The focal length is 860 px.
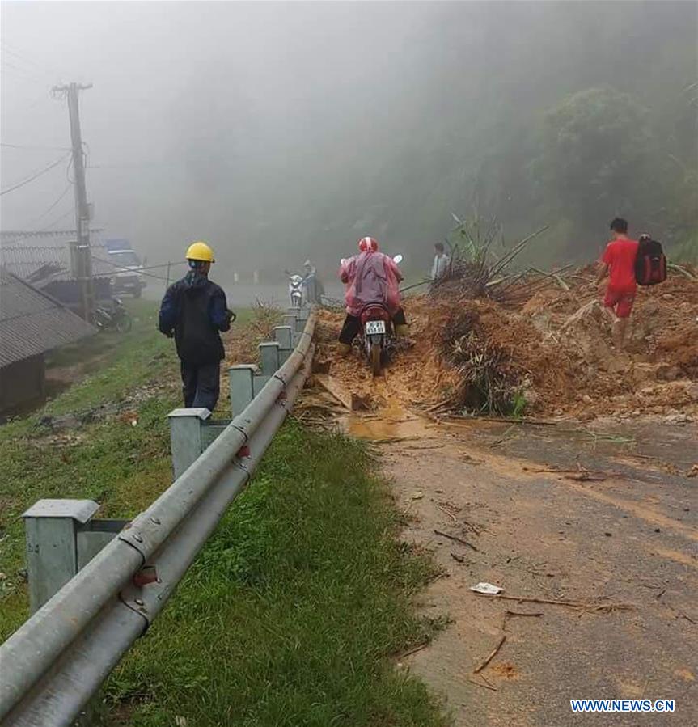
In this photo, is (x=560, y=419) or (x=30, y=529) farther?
(x=560, y=419)

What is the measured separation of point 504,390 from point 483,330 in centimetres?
102

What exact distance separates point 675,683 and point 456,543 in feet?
5.14

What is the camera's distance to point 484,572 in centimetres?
418

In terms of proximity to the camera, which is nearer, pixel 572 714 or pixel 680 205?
pixel 572 714

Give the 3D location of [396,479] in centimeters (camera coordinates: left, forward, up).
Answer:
(-32, 579, -77)

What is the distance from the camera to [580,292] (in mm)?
12164

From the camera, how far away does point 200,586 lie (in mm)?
3949

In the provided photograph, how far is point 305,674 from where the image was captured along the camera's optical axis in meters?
3.08

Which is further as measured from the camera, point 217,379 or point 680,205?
point 680,205

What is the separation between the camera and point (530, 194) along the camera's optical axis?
40.9 m

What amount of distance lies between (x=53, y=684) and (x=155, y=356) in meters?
19.2

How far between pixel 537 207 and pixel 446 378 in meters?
33.6

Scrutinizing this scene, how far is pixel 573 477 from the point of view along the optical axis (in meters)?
5.76

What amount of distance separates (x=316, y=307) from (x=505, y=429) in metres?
7.79

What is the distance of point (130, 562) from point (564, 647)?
1.80m

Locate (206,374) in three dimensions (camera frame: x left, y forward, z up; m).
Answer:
(1.19, 7.24, -0.09)

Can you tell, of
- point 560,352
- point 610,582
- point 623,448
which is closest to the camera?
point 610,582

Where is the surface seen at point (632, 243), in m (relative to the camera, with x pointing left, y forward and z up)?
(-3.26, 9.96, 1.38)

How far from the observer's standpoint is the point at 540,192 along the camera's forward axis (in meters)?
39.4

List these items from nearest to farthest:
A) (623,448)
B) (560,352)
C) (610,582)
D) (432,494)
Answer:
(610,582) → (432,494) → (623,448) → (560,352)

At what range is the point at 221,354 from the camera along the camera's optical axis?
720 cm

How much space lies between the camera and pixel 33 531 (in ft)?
8.34
